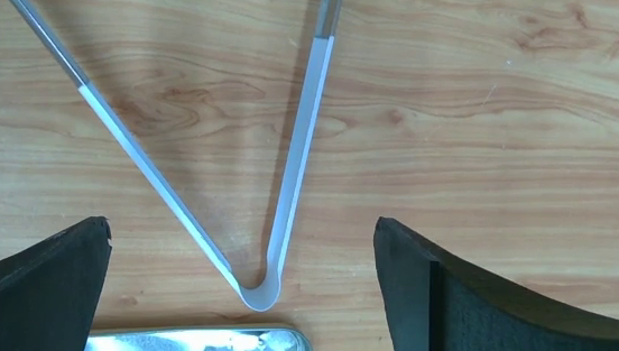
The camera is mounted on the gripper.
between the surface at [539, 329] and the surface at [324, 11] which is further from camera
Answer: surface at [324, 11]
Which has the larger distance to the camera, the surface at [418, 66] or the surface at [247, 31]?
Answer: surface at [418, 66]
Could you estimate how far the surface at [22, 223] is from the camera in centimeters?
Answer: 22.7
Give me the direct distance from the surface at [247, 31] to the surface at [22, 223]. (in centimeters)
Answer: 15.0
